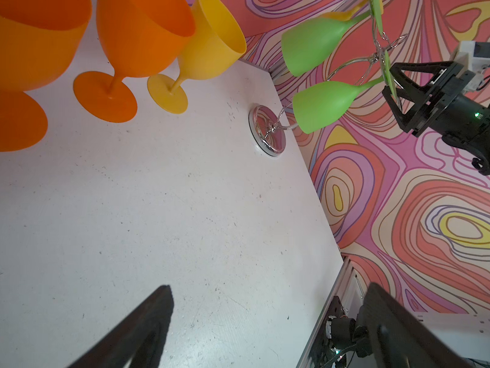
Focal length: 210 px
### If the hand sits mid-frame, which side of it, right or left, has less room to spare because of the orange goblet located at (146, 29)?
Left

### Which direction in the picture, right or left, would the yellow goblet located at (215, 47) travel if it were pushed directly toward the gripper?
Right

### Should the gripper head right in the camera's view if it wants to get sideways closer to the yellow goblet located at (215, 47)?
No

